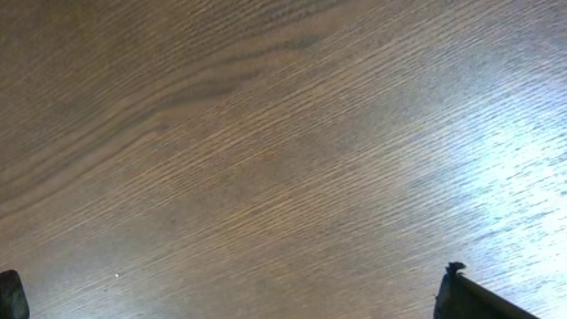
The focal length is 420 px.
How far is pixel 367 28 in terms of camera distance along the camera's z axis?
0.727ft

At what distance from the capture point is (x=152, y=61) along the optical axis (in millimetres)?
226

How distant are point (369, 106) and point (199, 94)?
3.73 inches

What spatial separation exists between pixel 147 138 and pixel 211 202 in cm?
5.6

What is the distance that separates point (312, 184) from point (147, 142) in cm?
10.1

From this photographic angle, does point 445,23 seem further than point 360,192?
No

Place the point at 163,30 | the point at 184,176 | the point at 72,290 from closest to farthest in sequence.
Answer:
the point at 163,30 < the point at 184,176 < the point at 72,290

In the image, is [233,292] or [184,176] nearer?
[184,176]

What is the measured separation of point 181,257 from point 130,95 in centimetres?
11.1

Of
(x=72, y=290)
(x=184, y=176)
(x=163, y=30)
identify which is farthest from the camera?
(x=72, y=290)

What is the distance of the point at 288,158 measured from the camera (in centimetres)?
24.7

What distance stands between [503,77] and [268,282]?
0.596 ft

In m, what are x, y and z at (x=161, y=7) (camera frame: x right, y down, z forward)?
(-0.065, -0.082, 0.215)

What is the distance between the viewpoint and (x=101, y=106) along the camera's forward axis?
0.234 meters

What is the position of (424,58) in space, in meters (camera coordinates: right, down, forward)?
(0.073, -0.053, 0.228)

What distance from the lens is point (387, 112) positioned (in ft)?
0.781

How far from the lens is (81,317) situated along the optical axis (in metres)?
0.290

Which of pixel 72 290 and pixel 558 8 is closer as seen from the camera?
pixel 558 8

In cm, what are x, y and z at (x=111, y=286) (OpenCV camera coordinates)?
(-11.9, 8.8, 28.0)

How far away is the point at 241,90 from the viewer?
0.762 ft

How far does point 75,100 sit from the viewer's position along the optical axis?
23.3 centimetres

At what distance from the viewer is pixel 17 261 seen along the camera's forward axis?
0.897 ft

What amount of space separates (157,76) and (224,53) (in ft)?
0.133
